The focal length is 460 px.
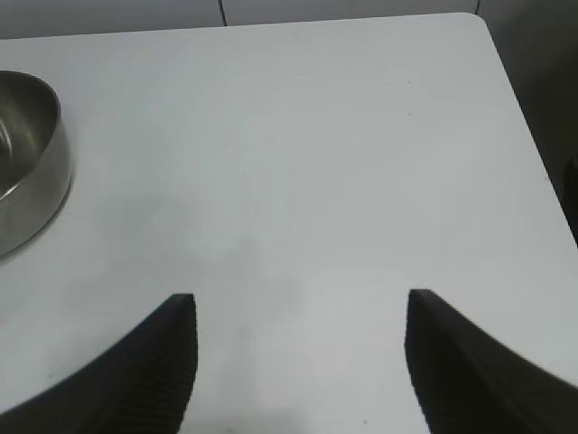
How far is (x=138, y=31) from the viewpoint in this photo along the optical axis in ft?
2.238

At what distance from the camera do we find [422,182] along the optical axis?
45.7 cm

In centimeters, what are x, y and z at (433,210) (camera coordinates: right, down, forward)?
(13.2, 0.3, 43.4)

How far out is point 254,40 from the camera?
627 millimetres

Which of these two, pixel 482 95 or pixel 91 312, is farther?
pixel 482 95

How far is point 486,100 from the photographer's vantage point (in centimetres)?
52.9

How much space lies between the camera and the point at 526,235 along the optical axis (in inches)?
16.22

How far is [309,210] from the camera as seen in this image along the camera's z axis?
17.26 inches

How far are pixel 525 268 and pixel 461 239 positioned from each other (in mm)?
55

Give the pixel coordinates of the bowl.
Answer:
(27, 172)

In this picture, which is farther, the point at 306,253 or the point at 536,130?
the point at 536,130

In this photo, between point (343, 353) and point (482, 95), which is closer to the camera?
point (343, 353)

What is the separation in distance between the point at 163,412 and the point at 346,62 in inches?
21.55

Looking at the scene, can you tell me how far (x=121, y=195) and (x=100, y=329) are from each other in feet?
0.461

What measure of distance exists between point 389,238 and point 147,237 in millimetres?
219

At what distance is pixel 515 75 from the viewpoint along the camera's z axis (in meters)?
0.708

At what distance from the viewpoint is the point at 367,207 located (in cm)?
43.9

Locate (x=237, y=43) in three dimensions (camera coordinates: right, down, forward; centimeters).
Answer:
(-7.2, -21.8, 62.3)
